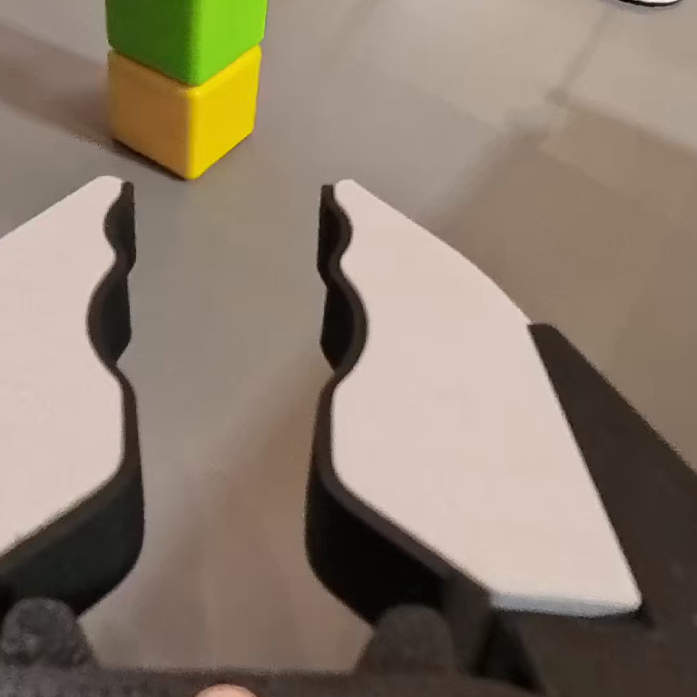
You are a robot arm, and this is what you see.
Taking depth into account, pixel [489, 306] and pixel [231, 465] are 12.3 centimetres apart.
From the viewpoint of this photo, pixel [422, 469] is 8.0 centimetres away.
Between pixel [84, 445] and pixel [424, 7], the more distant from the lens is pixel [424, 7].
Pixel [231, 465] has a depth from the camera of 20.8 centimetres.
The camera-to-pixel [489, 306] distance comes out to 10.3 centimetres.
